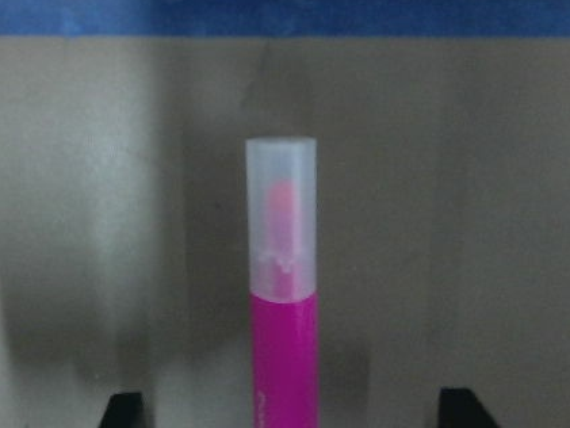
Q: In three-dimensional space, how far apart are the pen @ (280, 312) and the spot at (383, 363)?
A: 3.3 centimeters
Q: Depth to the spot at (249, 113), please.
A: 14.1 centimeters
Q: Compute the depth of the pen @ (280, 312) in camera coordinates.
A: 14.3 centimeters
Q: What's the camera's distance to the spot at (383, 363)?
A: 15.9 centimeters
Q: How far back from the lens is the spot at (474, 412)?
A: 14.1 centimeters
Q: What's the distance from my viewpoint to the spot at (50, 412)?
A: 15.1 centimeters
